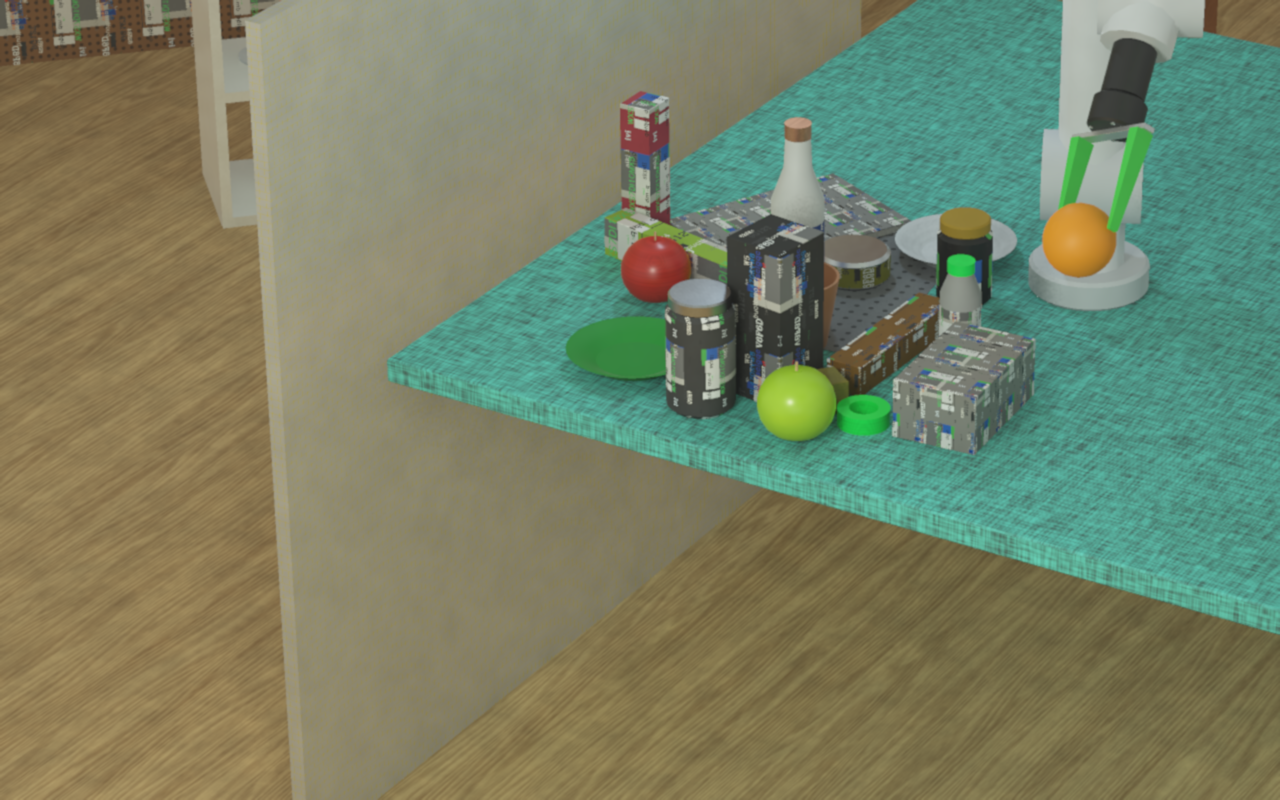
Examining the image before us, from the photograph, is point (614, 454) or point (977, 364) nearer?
point (977, 364)

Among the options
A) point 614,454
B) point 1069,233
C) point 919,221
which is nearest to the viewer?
point 1069,233

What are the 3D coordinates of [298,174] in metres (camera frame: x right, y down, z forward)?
(-0.381, -0.252, 4.770)

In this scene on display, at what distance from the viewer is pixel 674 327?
456.7cm

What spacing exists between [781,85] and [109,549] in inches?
43.54

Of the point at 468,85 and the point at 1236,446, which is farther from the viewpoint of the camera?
the point at 468,85

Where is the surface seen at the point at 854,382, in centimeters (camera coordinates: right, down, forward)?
(23.3, -1.9, 464.5)

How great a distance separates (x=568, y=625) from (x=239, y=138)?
68.11 inches

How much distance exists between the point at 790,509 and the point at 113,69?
6.309ft

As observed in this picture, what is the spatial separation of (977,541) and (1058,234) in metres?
0.342

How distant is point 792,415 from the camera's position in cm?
451.8

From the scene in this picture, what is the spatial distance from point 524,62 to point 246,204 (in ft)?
5.562

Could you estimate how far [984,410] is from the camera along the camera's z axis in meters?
4.527

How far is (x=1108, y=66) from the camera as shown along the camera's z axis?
4562 mm

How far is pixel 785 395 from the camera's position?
451.8cm

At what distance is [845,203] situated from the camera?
5.070m

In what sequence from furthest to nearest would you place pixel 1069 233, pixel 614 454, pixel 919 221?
pixel 614 454 → pixel 919 221 → pixel 1069 233

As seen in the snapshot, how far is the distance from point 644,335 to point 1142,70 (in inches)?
25.16

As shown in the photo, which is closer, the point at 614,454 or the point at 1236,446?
the point at 1236,446

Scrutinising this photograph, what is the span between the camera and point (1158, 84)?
5399 millimetres

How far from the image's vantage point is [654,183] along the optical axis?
4.957m

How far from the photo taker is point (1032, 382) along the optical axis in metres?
4.638

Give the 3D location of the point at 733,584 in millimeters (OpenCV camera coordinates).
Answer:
(125, 246, 5695)
